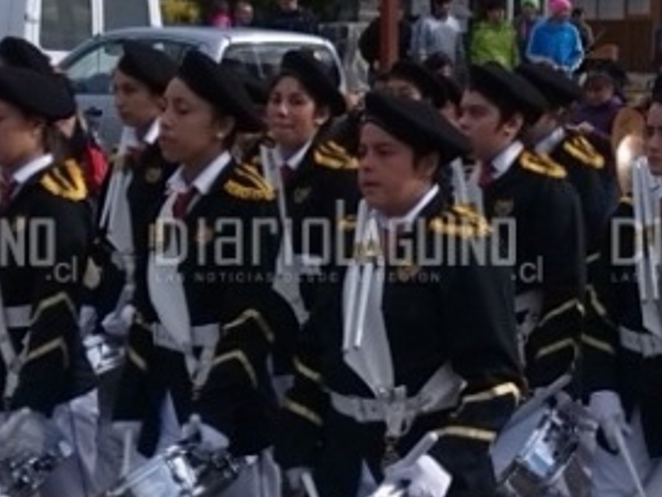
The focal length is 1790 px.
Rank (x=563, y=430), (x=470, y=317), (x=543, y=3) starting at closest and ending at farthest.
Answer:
1. (x=470, y=317)
2. (x=563, y=430)
3. (x=543, y=3)

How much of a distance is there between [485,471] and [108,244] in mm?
2366

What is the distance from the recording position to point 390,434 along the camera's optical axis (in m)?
5.04

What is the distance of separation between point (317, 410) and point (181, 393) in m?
0.66

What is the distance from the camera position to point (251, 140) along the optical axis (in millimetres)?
6958

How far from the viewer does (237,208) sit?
18.2 ft

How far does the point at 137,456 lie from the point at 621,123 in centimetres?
631

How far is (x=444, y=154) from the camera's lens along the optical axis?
5.05 m

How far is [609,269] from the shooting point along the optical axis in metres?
5.84

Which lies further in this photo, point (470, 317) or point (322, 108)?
point (322, 108)

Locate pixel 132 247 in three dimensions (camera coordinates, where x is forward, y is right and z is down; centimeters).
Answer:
(659, -72, 0)

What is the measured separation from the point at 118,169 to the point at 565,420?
2007 mm

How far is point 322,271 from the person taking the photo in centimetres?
615

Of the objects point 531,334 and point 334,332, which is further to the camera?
point 531,334

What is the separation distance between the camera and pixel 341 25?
23382 mm

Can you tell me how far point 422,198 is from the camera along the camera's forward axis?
5.08 metres

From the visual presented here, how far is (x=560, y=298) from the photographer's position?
21.1 ft

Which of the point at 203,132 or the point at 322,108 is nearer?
the point at 203,132

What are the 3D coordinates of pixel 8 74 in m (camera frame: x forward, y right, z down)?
(5.79, -1.03, -0.56)

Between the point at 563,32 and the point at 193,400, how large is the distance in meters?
13.4

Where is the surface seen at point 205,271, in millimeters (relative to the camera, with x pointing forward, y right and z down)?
(5552, -386, 71)

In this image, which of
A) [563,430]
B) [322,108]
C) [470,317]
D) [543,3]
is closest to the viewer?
[470,317]

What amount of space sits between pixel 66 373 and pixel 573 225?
6.81ft
